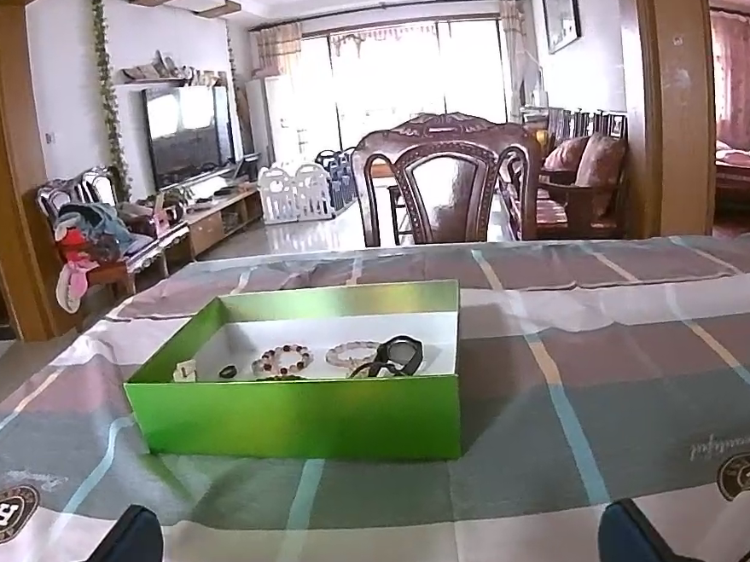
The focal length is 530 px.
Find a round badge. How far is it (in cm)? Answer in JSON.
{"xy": [5, 512], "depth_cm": 36.1}
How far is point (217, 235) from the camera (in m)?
4.351
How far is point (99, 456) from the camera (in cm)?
43.2
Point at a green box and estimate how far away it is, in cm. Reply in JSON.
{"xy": [337, 416], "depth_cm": 38.2}
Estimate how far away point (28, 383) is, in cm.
59.3
